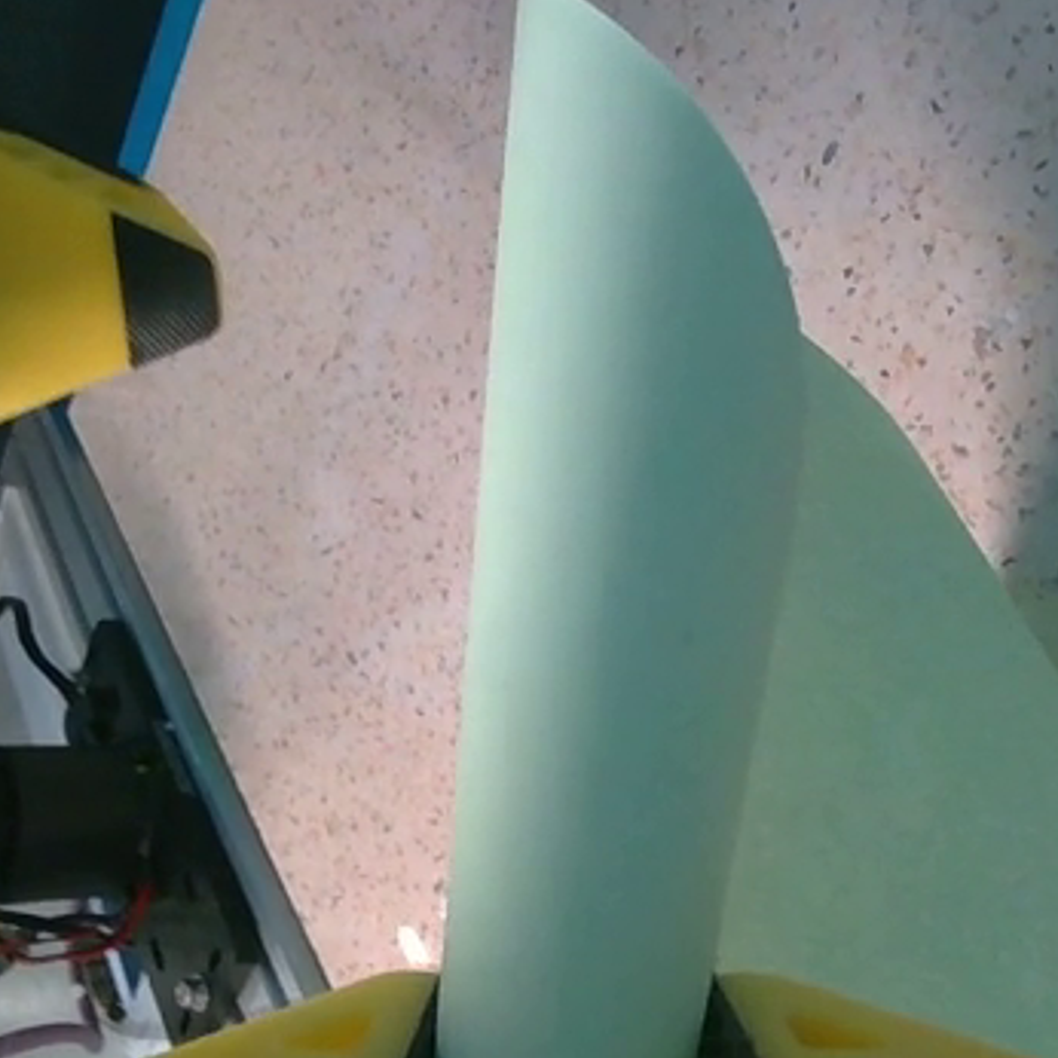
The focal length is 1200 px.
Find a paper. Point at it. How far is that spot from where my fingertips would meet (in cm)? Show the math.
Where the fingertips would meet: pixel (575, 1028), depth ≈ 9.3 cm
Paper: pixel (646, 325), depth ≈ 7.1 cm
Forward = object depth - fingertip depth = 7.1 - 9.3 = -2.2 cm
Right of the fingertips ≈ 0.4 cm
Down from the fingertips ≈ -5.0 cm
Distance = √(forward² + right² + down²) = √((-2.2)² + 0.4² + (-5.0)²) = 5.5 cm
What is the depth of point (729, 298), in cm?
7.2
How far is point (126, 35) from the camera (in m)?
0.619
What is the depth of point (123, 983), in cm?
51.0
